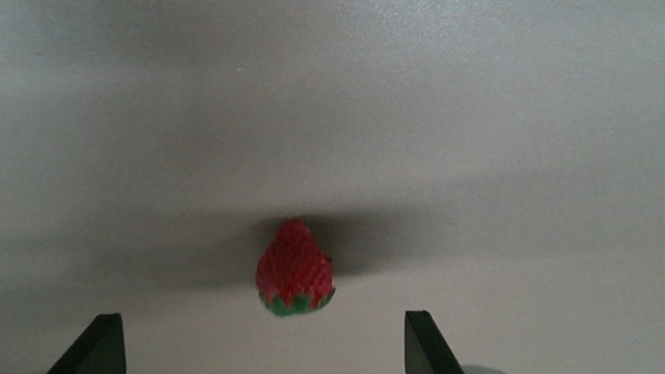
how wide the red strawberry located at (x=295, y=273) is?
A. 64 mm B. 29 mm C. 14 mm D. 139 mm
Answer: B
